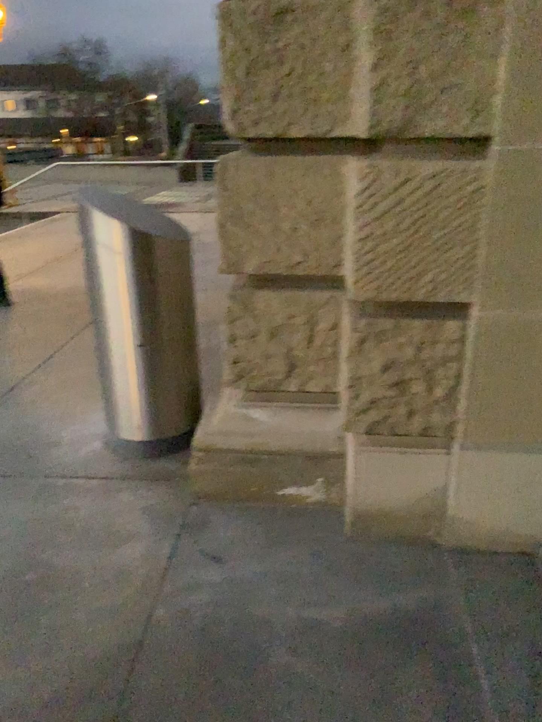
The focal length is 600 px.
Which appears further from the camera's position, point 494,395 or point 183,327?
point 183,327

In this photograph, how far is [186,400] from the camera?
3.02 m

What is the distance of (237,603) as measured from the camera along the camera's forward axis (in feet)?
6.77

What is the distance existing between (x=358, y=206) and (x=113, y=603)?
5.16 ft

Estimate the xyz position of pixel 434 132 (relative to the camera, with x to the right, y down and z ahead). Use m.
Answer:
(0.51, -0.68, 1.84)

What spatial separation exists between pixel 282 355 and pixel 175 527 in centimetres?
83

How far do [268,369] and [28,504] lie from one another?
1.21 meters

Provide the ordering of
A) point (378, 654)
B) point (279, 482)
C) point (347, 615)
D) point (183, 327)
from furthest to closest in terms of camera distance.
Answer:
point (183, 327) > point (279, 482) > point (347, 615) > point (378, 654)

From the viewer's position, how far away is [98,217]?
2.65 metres

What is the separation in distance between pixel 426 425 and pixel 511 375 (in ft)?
1.11

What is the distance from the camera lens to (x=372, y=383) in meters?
2.12

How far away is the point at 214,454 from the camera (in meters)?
2.57

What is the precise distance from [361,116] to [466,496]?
4.56 ft

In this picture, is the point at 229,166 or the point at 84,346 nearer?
the point at 229,166

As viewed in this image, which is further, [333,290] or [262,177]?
[333,290]

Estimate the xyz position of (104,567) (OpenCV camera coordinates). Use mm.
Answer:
(-617, 799, 2240)

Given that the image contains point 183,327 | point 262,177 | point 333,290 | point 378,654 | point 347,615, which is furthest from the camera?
point 183,327

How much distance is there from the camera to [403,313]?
2.07 meters

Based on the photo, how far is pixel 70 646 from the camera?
74.8 inches

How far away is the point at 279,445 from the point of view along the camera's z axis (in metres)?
2.54

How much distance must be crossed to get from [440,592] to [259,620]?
2.11 feet

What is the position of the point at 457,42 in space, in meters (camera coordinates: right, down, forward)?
(0.54, -0.90, 1.74)

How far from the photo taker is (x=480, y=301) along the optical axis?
1.96 meters
